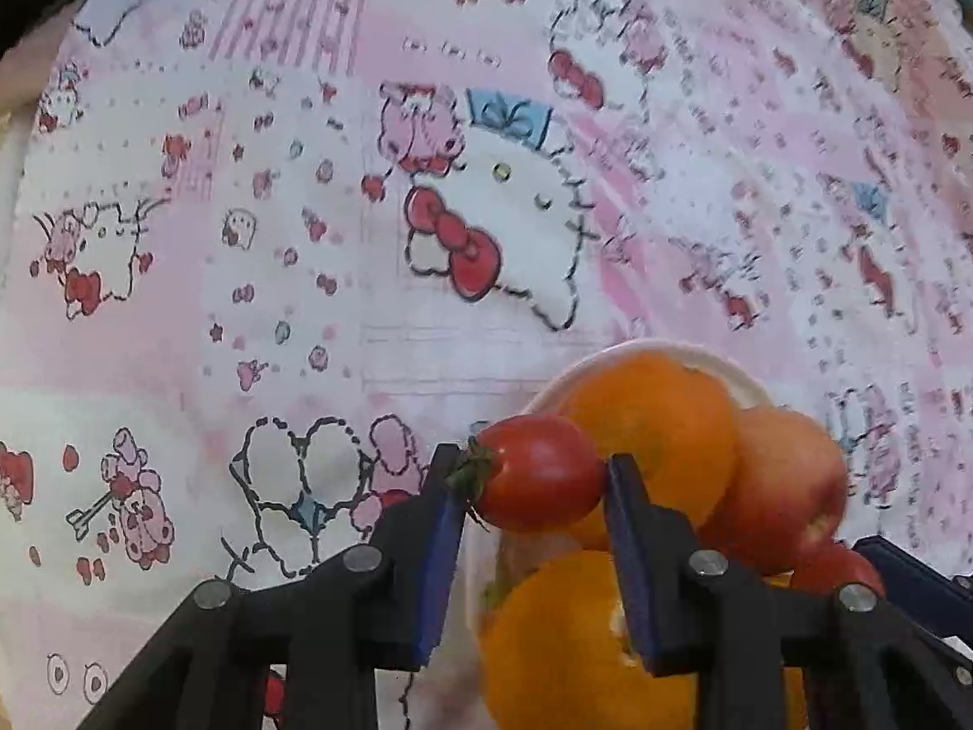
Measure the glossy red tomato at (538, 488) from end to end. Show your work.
Real span: about 2.7 cm
Endpoints: (537, 532), (542, 413)
Span in the image = sqrt((542 - 537)^2 + (532 - 413)^2) = 119 px
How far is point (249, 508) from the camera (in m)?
0.163
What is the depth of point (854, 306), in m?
0.326
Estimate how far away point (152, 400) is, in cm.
15.6
